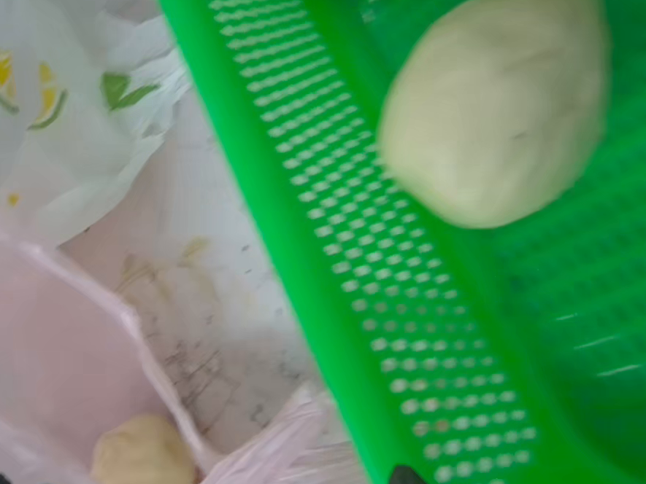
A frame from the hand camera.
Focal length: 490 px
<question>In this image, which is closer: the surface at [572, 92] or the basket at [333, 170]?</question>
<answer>the surface at [572, 92]</answer>
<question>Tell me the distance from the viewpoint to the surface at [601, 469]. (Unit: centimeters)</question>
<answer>23.2cm</answer>
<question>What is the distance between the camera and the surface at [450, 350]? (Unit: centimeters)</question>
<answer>21.3cm</answer>
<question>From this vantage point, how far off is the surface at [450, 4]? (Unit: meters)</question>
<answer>0.245m</answer>
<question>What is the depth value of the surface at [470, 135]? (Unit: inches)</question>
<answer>7.2in</answer>
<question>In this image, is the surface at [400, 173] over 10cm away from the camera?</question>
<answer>yes</answer>
